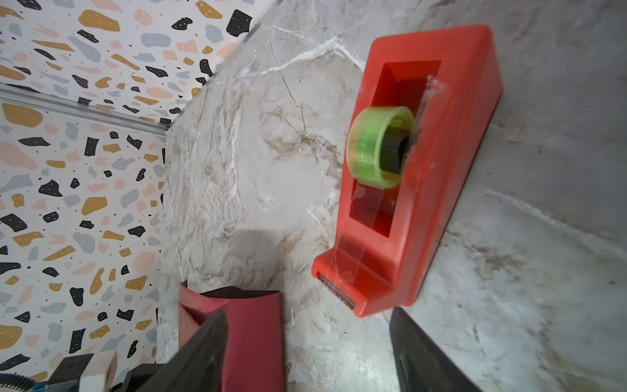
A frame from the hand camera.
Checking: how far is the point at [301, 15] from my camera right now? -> approximately 0.280 metres
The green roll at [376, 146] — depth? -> approximately 0.108 metres
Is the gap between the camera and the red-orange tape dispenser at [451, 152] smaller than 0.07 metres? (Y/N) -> N
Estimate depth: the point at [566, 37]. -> approximately 0.119 metres
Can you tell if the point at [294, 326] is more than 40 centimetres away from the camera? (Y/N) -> N
